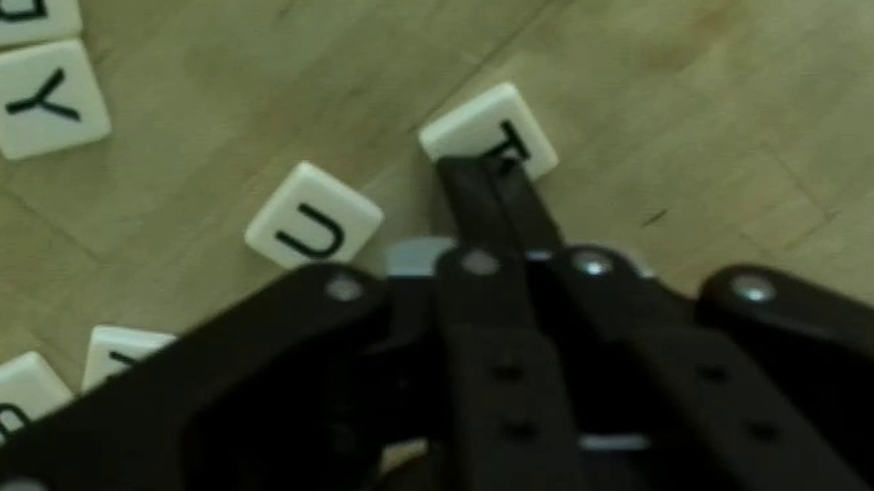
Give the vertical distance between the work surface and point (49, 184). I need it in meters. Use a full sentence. Point (49, 184) is 0.000 metres above the work surface.
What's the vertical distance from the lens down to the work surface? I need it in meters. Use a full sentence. The lens's height over the work surface is 0.153 metres.
